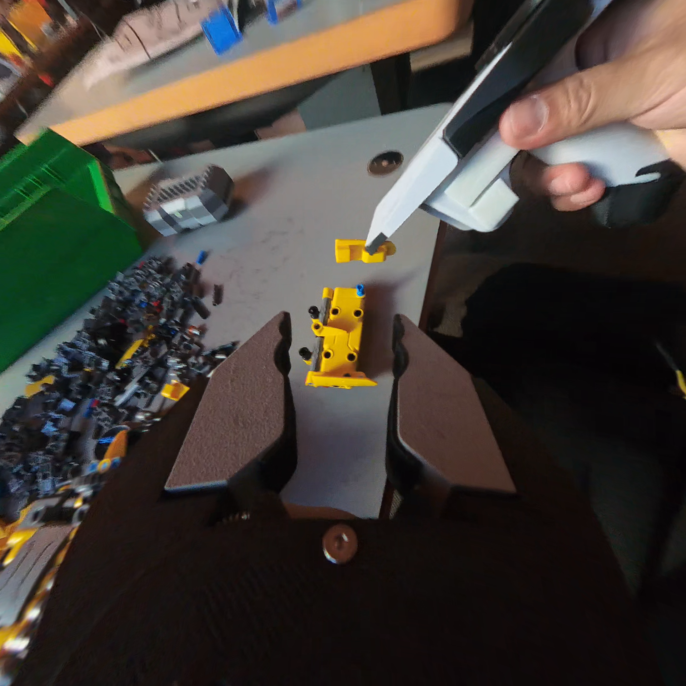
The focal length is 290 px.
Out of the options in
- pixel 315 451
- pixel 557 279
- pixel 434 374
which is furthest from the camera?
pixel 557 279

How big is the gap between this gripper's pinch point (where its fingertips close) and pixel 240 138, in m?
0.454

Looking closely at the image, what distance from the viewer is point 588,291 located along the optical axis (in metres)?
0.395

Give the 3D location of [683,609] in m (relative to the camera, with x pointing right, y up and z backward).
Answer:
(0.177, -0.139, -0.150)

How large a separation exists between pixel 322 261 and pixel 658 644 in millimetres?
308

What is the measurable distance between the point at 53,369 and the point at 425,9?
491mm

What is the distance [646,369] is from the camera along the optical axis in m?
0.350

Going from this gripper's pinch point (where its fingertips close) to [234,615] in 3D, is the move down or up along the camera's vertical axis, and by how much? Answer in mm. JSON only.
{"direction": "down", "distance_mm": 55}

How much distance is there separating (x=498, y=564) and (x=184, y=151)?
0.649 metres

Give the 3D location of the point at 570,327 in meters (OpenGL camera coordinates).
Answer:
(0.304, 0.021, -0.385)

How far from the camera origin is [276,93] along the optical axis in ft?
1.144

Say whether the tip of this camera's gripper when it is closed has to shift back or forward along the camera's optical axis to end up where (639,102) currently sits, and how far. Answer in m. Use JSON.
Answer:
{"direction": "back", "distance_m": 0.031}

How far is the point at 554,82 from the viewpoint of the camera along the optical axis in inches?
4.87

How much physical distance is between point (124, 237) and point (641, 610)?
53.0 centimetres

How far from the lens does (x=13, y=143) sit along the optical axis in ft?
4.092

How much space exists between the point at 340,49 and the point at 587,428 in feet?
1.269

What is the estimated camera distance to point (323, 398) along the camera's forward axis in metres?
0.201

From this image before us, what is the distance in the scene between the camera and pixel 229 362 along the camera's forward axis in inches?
3.85

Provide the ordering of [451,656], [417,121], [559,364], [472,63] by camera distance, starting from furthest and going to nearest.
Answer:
[472,63] → [417,121] → [559,364] → [451,656]

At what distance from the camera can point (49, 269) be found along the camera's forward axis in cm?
31.4

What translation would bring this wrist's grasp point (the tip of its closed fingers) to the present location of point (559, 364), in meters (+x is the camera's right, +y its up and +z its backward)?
(0.200, -0.035, -0.113)

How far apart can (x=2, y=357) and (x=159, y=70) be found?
0.414 metres

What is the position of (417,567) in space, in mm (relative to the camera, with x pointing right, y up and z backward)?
(12, -37, -47)

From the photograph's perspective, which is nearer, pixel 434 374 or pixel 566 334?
pixel 434 374

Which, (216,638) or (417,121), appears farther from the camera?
(417,121)

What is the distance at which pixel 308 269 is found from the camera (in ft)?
0.842

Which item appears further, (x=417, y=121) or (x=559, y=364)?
(x=417, y=121)
